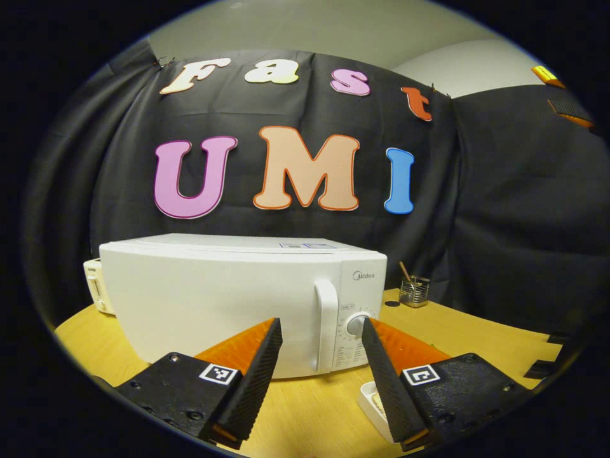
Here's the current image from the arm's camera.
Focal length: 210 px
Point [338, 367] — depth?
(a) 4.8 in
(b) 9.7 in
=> (b)
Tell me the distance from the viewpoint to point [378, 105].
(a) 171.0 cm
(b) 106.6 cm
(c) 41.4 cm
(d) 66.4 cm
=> (d)
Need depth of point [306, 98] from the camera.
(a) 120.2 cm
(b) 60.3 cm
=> (b)
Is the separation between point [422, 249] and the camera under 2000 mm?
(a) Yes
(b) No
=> (a)
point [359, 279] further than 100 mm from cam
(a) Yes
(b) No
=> (a)
